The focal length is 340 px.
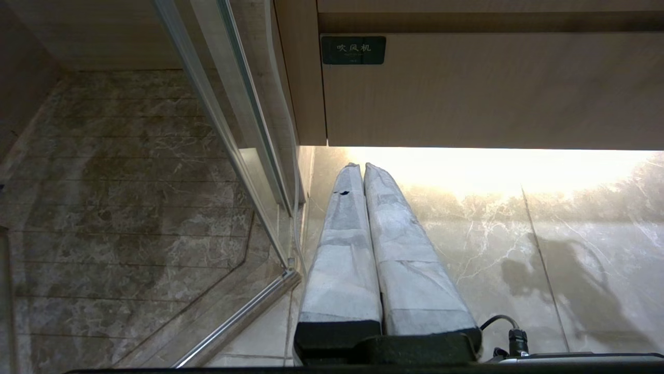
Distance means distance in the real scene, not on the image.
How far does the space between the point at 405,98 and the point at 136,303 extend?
67.7 cm

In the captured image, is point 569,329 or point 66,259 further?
point 66,259

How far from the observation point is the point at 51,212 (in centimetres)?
82.3

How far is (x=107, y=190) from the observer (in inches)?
33.58

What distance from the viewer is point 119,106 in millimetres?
1013

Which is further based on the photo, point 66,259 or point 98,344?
point 66,259

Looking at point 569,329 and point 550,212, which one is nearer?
point 569,329

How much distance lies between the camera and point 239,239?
0.779 meters

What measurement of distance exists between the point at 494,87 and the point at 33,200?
1073mm

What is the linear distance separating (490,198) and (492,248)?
13.4 cm

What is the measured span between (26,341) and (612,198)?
1.339 metres

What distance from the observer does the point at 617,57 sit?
0.508 m

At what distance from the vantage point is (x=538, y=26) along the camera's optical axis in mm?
470

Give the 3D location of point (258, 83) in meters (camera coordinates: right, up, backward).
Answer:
(-0.108, 0.156, -0.489)

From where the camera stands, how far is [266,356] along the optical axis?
2.177 ft

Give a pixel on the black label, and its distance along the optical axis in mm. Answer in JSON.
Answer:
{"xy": [353, 49], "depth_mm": 503}

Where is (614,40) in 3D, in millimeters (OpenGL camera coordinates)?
(409, 217, -486)

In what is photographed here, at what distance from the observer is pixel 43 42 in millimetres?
1021
